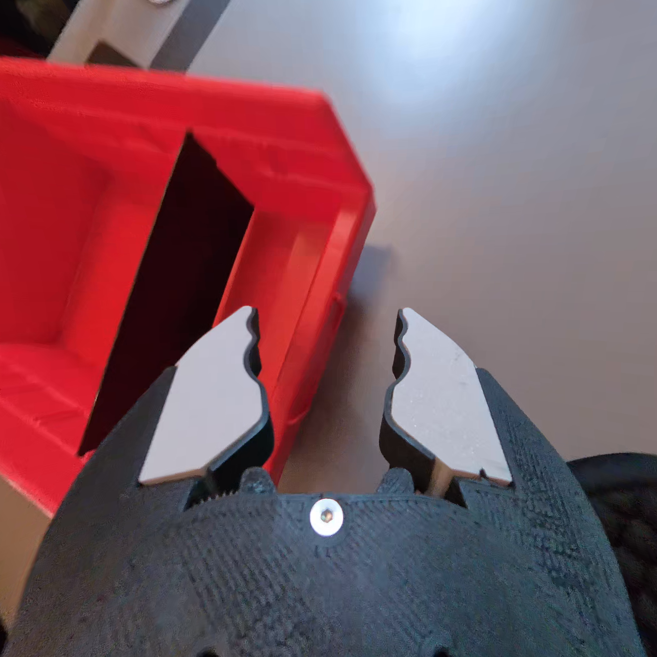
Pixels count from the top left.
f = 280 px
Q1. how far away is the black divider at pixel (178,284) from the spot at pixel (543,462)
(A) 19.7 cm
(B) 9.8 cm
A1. (A) 19.7 cm

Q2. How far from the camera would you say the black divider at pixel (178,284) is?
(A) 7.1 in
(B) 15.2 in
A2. (A) 7.1 in

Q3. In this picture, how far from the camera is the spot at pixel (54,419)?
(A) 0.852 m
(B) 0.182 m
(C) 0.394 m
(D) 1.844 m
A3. (B) 0.182 m

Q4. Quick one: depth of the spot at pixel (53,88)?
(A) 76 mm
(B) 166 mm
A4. (B) 166 mm

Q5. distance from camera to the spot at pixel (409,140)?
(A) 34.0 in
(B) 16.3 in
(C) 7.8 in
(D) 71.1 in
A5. (C) 7.8 in

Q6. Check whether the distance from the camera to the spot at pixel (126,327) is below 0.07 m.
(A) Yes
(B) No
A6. (B) No

